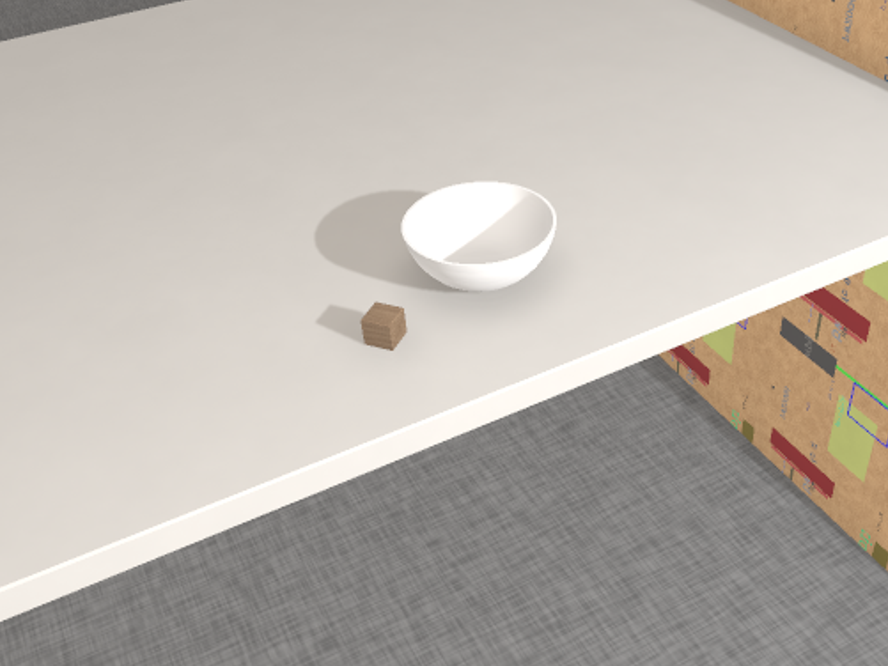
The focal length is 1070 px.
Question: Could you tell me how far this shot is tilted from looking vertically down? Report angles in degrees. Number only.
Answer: 52

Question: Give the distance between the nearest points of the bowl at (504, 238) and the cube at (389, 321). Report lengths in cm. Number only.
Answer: 4.3

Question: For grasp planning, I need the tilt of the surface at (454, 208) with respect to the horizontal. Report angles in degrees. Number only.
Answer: 66

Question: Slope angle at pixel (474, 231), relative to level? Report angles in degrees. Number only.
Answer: 45

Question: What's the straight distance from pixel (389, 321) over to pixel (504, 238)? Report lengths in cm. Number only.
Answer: 16.9

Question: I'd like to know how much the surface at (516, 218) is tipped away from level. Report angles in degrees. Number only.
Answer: 58

